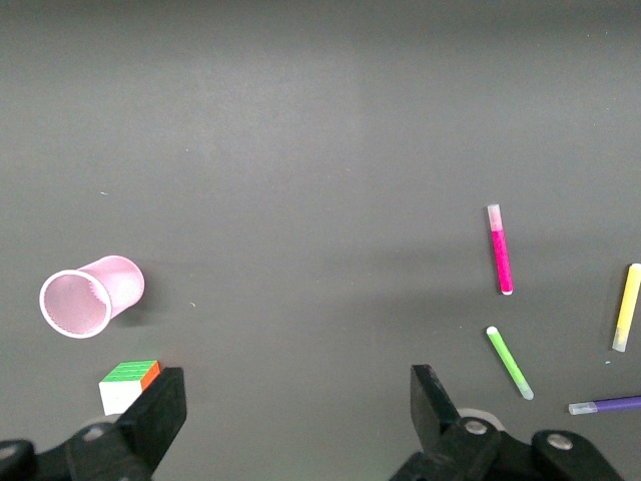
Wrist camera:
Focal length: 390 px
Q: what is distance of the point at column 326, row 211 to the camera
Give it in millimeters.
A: 544
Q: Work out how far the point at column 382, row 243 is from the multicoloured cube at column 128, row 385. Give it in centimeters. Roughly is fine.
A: 41
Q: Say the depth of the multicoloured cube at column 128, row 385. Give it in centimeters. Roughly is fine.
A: 55
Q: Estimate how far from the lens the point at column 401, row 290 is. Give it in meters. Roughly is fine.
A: 0.56
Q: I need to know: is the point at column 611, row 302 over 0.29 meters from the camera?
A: Yep
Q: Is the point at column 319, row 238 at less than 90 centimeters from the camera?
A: Yep
